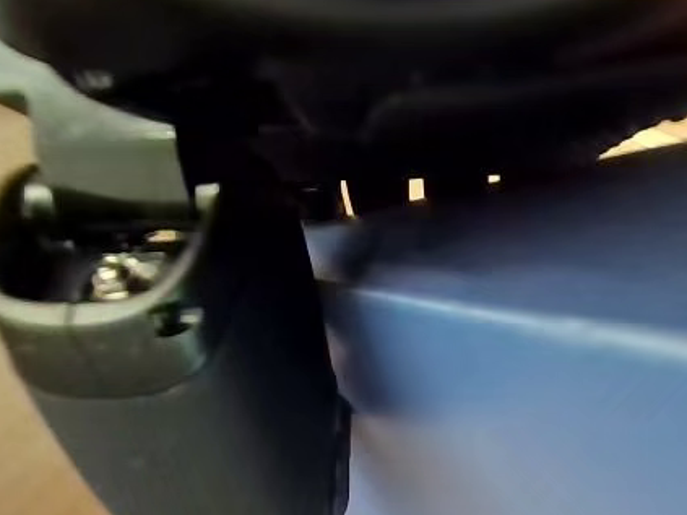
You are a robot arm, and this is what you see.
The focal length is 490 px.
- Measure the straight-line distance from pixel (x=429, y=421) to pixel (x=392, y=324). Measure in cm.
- 1.8 cm
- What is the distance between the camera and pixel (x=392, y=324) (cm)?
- 7.1 cm
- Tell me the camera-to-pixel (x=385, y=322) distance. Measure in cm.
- 7.2 cm
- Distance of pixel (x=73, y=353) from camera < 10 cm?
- yes
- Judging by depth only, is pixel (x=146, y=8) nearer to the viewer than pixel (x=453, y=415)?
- yes
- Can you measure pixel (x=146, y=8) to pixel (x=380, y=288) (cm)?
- 4.2 cm
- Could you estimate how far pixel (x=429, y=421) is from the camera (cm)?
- 7.4 cm
